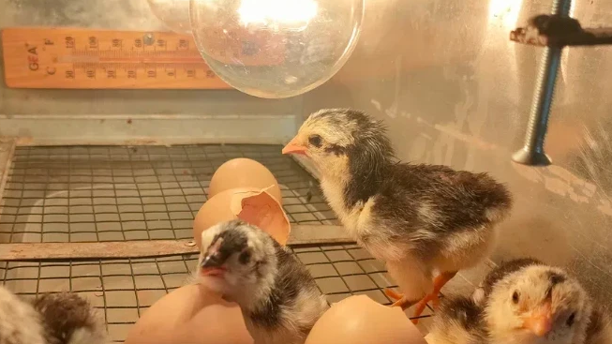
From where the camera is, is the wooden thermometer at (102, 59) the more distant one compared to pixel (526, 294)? Yes
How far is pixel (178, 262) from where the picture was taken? Depth: 44.6 centimeters.
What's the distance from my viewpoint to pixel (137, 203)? It's 50.3 centimeters away.
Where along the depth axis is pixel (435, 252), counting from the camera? Roughly 37.5 centimeters.
